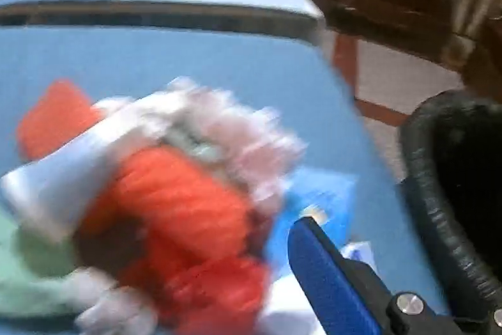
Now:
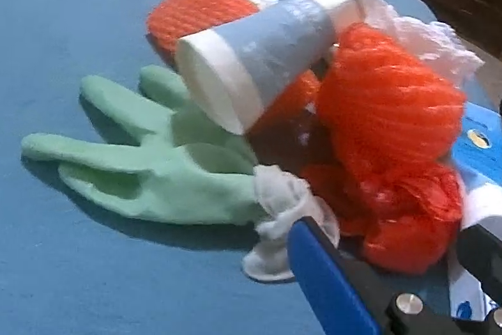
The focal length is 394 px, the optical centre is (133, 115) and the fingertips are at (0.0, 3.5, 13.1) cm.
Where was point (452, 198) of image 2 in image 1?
[253, 289]
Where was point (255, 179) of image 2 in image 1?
[65, 284]
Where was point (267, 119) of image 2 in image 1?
[88, 231]
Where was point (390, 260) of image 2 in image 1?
out of view
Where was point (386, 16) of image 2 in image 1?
[197, 121]
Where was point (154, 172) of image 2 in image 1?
out of view
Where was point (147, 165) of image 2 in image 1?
out of view
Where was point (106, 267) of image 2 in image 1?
out of view
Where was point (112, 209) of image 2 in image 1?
out of view
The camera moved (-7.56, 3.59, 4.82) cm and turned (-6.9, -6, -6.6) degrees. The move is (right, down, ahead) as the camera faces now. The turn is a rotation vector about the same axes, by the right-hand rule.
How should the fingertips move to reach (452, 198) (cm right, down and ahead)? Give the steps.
In image 1: (253, 289)
Lens distortion: too large to triangulate
Estimated depth ≈ 13.3 cm
Right of the camera ≈ 14.6 cm
Down from the camera ≈ 3.8 cm
Offset = (right, down, depth) − fingertips = (14.6, 3.8, 13.3) − (0.0, 3.5, 13.1) = (14.6, 0.3, 0.2) cm
Is that point where the fingertips would close? no
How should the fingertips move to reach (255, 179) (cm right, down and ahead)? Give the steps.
In image 1: (65, 284)
Lens distortion: noticeable, but triangulation still works here
Without the rotation = (65, 284) rotated by (6.9, 6, 6.6) degrees = (94, 222)
Parallax in x = 94 − 255 = -161 px
Pixels from centre = 94 − 133 = -39 px
Depth = (focal length × move right − pixels from centre × move ahead) / parallax = (394 × (-7.56) − (-39) × 4.82) / (-161) = (-2978.64 − (-187.98)) / (-161) = -2790.66 / (-161) = 17.3 cm
Right of the camera ≈ 5.6 cm
Down from the camera ≈ 2.9 cm
Offset = (right, down, depth) − fingertips = (5.6, 2.9, 17.3) − (0.0, 3.5, 13.1) = (5.6, -0.6, 4.2) cm
Is that point where the fingertips would close? no
